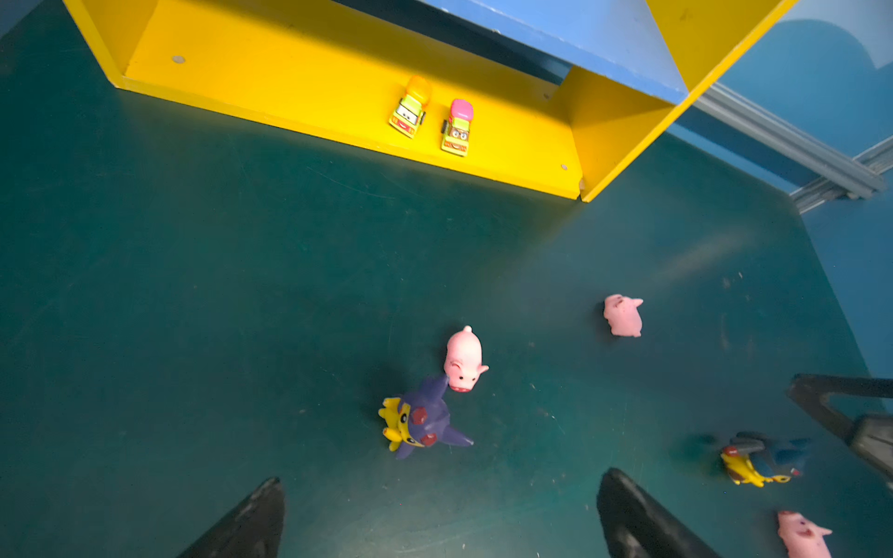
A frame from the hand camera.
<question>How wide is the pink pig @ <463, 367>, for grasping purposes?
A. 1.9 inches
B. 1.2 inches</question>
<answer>B</answer>
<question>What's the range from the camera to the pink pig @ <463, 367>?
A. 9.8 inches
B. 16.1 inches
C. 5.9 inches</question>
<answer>A</answer>
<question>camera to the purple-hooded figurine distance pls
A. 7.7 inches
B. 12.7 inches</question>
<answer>A</answer>
